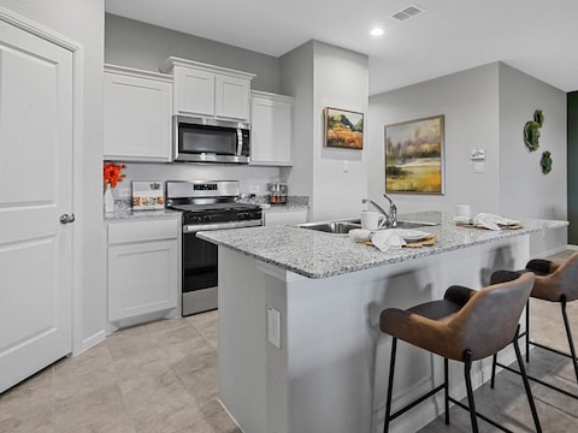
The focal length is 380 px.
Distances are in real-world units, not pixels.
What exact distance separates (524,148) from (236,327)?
491 centimetres

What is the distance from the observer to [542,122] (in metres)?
5.24

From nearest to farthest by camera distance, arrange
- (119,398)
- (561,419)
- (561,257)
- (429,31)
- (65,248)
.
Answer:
(561,419), (119,398), (65,248), (429,31), (561,257)

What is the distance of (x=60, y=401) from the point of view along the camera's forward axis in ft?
7.07

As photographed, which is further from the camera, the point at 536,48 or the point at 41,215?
the point at 536,48

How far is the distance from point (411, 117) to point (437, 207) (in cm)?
144

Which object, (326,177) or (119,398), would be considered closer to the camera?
(119,398)

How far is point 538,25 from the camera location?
344 centimetres

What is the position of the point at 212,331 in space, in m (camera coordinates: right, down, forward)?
(-0.59, 0.91, 3.07)

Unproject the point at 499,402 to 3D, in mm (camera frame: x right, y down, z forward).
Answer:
(1112, 984, 1917)

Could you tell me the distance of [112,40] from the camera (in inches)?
142

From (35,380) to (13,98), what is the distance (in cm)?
164

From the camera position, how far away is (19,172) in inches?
91.2

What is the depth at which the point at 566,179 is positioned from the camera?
19.5 feet

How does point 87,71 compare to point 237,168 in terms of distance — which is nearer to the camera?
point 87,71

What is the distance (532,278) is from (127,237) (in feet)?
9.22

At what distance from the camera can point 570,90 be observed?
18.8ft

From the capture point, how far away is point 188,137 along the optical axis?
11.9ft

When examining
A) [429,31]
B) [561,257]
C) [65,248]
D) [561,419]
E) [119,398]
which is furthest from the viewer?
[561,257]

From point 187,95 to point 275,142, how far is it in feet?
3.44

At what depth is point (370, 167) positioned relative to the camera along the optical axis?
6.28 metres

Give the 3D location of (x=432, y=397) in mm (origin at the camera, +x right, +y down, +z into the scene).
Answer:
(721, 905, 1841)

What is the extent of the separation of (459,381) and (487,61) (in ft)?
13.2
